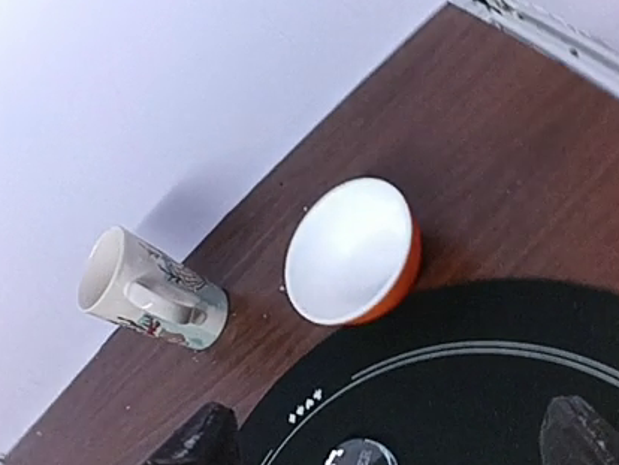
Measured from the fingertips, the white patterned mug at pixel column 133, row 287 is 371 mm away.
